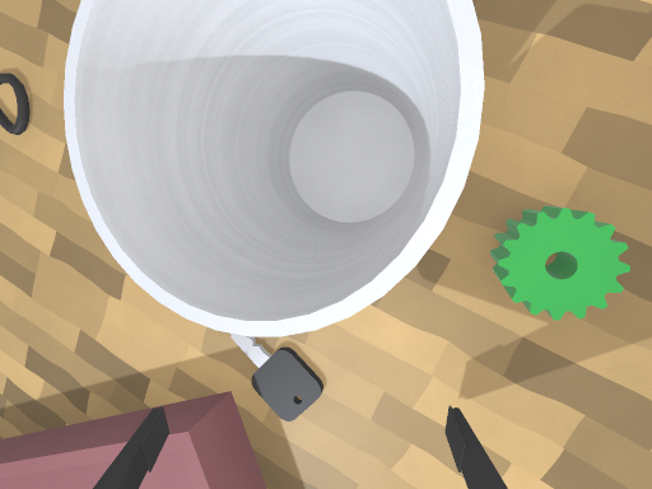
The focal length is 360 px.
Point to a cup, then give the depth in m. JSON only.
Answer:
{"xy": [271, 148], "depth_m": 0.132}

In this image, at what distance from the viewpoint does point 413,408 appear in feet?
0.479

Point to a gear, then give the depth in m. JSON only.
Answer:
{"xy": [569, 273], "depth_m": 0.107}

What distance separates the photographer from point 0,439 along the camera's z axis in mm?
235

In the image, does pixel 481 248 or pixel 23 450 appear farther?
pixel 23 450

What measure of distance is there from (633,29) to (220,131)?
12.9cm

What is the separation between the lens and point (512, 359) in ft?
0.432

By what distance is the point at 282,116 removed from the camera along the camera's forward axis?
12.9cm

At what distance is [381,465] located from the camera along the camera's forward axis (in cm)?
15.4

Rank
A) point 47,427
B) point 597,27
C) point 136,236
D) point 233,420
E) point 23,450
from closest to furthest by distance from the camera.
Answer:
point 136,236 → point 597,27 → point 233,420 → point 23,450 → point 47,427

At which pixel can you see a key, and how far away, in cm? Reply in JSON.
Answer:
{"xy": [282, 378], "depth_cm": 15.9}

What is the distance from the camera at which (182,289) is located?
0.238 ft

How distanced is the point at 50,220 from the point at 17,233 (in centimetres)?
2.9

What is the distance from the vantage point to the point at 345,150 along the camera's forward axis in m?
0.136

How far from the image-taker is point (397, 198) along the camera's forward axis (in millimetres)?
132

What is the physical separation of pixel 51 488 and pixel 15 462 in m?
0.058

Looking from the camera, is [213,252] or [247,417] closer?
[213,252]

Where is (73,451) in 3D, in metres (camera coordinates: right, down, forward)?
(-0.118, 0.097, 0.167)

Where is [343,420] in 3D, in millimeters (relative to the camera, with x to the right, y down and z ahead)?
(8, 77, 157)

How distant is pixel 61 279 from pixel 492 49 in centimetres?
23.3
